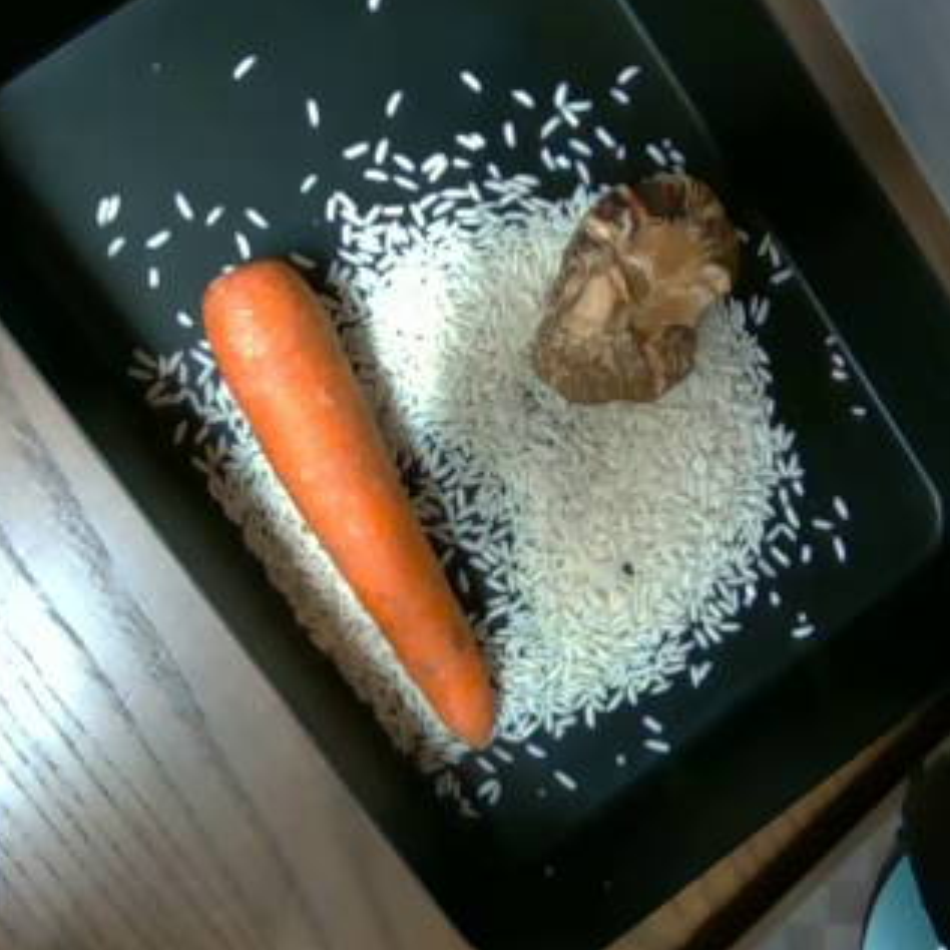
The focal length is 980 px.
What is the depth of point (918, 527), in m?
0.281
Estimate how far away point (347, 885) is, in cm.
26.8
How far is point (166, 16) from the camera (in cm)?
24.7
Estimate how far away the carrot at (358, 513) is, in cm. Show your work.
Real size ≈ 13.2 cm
Opposite edges: (238, 272), (473, 743)
Size in the image = sqrt((473 - 238)^2 + (743 - 272)^2) = 526 px
Depth = focal length * real size / size in the image = 980 * 13.2 / 526 = 24.6 cm
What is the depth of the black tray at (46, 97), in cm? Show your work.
Real size ≈ 19.3 cm
Opposite edges: (163, 532), (801, 76)
Size in the image = sqrt((801 - 163)^2 + (532 - 76)^2) = 784 px
Depth = focal length * real size / size in the image = 980 * 19.3 / 784 = 24.1 cm
